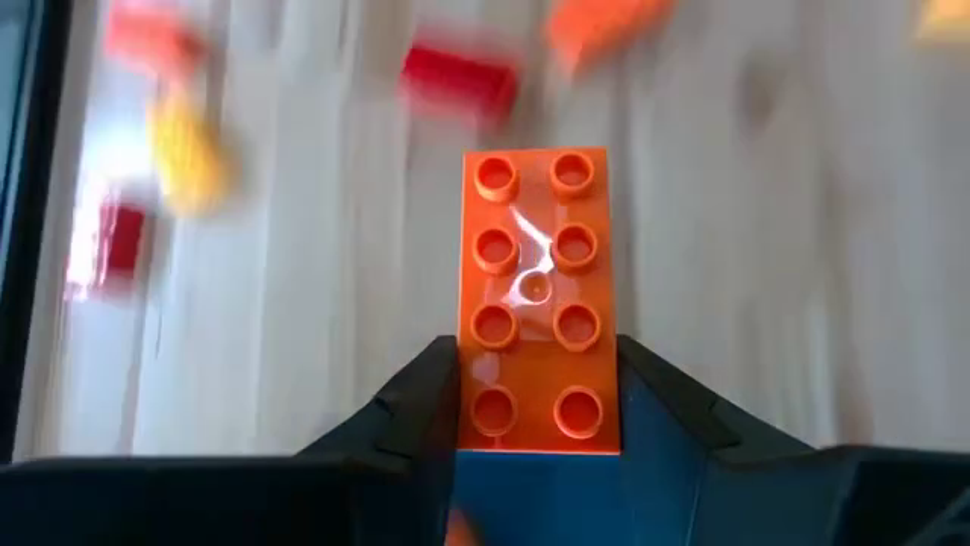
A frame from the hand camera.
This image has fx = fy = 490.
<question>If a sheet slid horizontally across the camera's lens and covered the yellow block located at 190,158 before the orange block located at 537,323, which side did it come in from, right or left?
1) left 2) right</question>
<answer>1</answer>
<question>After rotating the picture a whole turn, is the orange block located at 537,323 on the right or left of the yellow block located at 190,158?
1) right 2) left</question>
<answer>1</answer>
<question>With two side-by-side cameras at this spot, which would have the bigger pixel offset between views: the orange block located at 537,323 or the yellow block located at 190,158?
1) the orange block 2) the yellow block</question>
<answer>1</answer>
